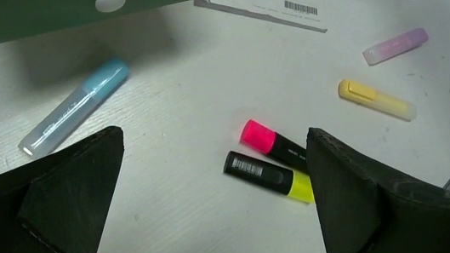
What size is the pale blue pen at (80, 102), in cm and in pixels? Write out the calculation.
Physical size ≈ 11.6 cm
Endpoints: (28, 153), (123, 62)
Size in pixels = √((123 − 28)² + (153 − 62)²) = 132 px
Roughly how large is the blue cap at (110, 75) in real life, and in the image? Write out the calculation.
Physical size ≈ 4.0 cm
Endpoints: (93, 91), (124, 63)
Size in pixels = √((124 − 93)² + (91 − 63)²) = 42 px
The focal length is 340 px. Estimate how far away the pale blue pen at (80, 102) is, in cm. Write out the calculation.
Distance = focal length × physical size ÷ size in pixels = 340 × 11.6 ÷ 132 = 29.9 cm
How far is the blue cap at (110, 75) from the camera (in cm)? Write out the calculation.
Distance = focal length × physical size ÷ size in pixels = 340 × 4.0 ÷ 42 = 32.4 cm
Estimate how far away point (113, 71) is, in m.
0.323
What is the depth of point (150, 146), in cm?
33.0
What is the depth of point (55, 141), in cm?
29.5
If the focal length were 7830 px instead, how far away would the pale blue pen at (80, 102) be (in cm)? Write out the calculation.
Distance = focal length × physical size ÷ size in pixels = 7830 × 11.6 ÷ 132 = 688.1 cm
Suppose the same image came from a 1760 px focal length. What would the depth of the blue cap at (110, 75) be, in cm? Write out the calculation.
Distance = focal length × physical size ÷ size in pixels = 1760 × 4.0 ÷ 42 = 167.6 cm
